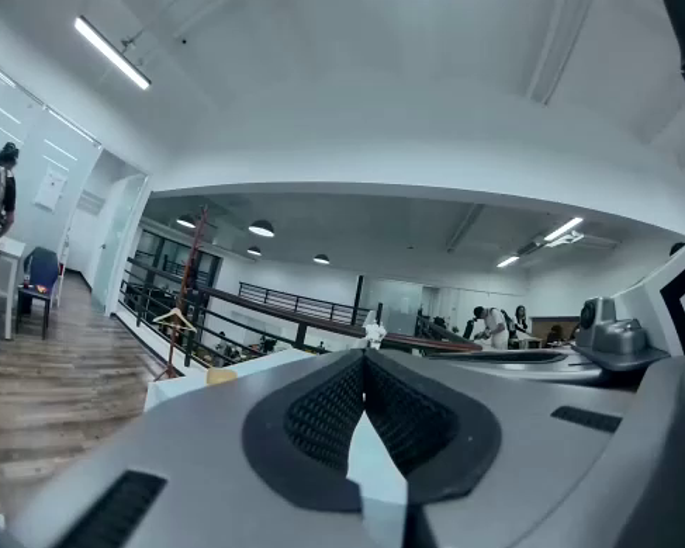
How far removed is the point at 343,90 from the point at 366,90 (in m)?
0.27

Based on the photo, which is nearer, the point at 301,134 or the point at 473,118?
the point at 473,118

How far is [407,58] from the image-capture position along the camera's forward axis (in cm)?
153.5

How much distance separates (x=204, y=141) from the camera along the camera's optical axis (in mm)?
2560

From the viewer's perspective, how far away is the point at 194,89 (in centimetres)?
214.7

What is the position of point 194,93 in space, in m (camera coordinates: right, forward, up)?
(-2.351, 2.219, 2.654)

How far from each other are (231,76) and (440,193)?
3.22 meters

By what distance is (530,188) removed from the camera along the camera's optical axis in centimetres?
122.4

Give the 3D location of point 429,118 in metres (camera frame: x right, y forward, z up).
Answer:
(0.788, 1.534, 1.416)

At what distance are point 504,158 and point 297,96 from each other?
241.8 cm

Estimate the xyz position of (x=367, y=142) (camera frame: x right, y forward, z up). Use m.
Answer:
(0.218, 1.696, 1.195)

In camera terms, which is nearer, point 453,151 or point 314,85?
point 453,151

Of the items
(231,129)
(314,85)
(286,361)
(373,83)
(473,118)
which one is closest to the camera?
(286,361)

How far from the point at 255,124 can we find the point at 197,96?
140.2cm

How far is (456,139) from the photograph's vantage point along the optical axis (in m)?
1.45

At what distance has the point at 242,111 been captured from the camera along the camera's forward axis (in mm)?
2382

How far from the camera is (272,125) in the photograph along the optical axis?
6.956 ft

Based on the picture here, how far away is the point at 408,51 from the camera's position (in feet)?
4.83

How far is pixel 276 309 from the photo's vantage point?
176.4 centimetres

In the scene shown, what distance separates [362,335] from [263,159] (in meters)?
2.03

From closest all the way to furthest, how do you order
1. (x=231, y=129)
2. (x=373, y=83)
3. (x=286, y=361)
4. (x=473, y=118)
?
(x=286, y=361) → (x=473, y=118) → (x=373, y=83) → (x=231, y=129)

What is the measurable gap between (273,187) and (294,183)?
12.16 inches

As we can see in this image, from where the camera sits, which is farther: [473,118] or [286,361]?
[473,118]
